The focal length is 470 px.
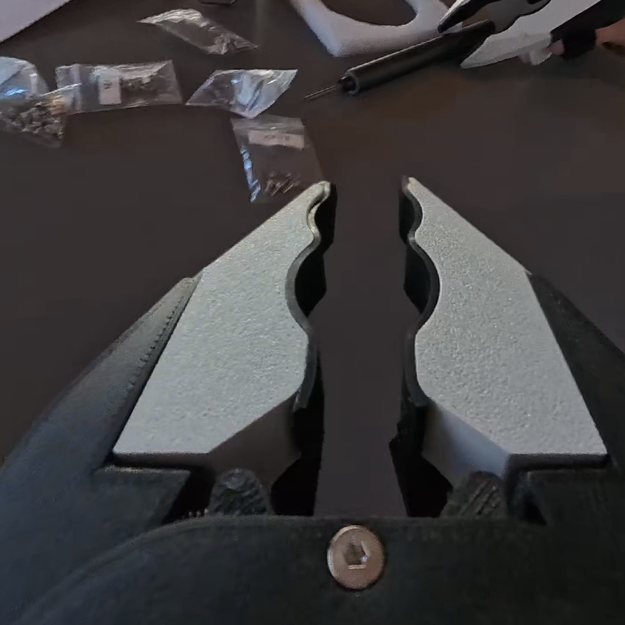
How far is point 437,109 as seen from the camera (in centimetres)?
29.3

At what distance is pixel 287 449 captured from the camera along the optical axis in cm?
7.9

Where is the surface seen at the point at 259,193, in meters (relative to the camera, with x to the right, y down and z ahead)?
(-0.026, -0.064, 0.243)

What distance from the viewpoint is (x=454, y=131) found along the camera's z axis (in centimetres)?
28.5

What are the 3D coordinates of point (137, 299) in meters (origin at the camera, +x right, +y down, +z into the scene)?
(-0.072, -0.009, 0.212)

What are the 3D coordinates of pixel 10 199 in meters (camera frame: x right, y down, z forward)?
(-0.134, -0.055, 0.226)

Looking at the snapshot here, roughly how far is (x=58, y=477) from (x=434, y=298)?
0.207ft

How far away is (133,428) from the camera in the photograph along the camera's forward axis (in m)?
0.07

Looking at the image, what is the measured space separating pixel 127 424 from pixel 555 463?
0.196 feet

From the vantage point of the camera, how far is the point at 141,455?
7.2 centimetres

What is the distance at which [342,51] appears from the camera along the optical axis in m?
0.30

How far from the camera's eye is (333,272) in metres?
0.23

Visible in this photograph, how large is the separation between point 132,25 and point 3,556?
1.049ft

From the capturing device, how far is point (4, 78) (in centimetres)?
24.3

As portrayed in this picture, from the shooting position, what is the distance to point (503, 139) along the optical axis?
28.9cm
